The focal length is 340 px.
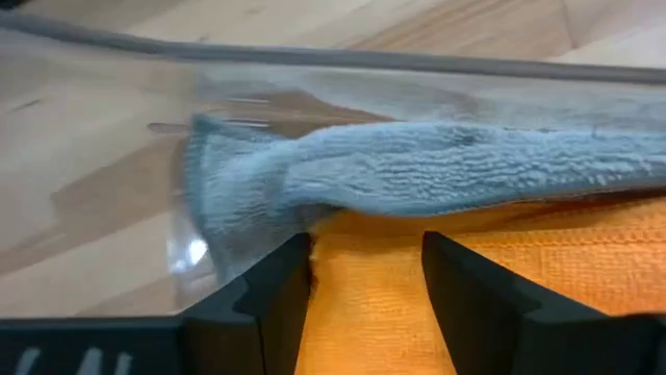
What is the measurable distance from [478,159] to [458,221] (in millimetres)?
23

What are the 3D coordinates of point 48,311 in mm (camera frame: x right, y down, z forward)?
(-142, 60, 163)

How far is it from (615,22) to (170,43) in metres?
0.17

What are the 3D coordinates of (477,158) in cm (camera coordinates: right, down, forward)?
(4.0, -0.9, 9.8)

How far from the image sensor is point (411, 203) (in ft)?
0.32

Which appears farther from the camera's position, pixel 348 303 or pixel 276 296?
pixel 348 303

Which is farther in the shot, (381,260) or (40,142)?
(40,142)

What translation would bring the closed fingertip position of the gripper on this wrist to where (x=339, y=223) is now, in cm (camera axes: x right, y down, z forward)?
(-1.0, -0.7, 0.3)

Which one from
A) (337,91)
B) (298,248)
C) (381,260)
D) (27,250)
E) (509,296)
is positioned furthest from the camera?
(27,250)

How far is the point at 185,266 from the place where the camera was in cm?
15.3

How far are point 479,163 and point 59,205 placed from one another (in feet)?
0.58

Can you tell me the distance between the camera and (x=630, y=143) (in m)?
0.09

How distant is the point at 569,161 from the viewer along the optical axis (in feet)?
0.30

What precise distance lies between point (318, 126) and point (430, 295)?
0.251 ft

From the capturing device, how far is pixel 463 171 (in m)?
0.10

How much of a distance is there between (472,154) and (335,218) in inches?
1.85

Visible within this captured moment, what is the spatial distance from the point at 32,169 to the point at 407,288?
0.17 metres

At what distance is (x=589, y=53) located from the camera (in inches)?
4.90

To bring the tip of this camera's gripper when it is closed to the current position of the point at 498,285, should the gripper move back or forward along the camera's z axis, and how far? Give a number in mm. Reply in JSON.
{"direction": "back", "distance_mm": 41}

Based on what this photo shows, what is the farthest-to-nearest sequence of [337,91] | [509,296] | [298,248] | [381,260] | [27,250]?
[27,250] → [337,91] → [381,260] → [298,248] → [509,296]

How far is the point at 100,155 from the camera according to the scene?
0.478 feet

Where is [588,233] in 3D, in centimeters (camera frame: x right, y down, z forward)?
(7.8, 1.4, 10.4)

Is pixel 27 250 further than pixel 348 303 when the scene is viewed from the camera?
Yes

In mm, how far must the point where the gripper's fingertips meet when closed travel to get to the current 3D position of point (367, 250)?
4

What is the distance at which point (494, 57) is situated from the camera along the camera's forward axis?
0.13 metres

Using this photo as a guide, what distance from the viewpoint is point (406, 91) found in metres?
0.13

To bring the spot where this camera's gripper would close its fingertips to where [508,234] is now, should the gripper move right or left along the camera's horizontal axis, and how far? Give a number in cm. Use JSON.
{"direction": "right", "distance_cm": 4.4}
